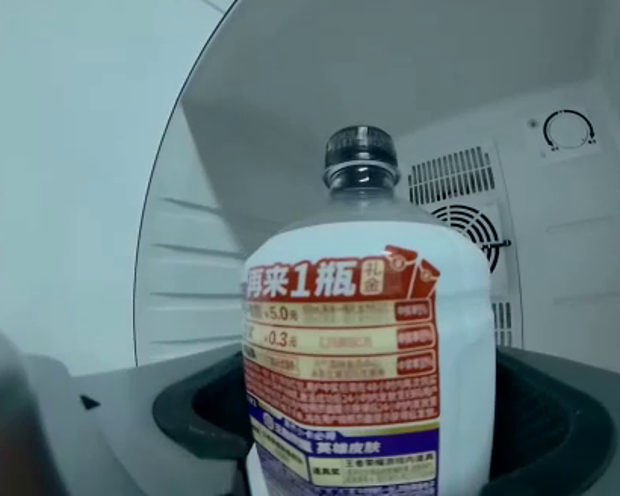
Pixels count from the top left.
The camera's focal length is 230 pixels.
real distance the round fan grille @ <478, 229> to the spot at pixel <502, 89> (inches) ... 5.3
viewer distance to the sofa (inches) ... No sofa in this image.
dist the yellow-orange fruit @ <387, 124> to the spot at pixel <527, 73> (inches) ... Not in the image.
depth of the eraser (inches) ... Eraser not visible.
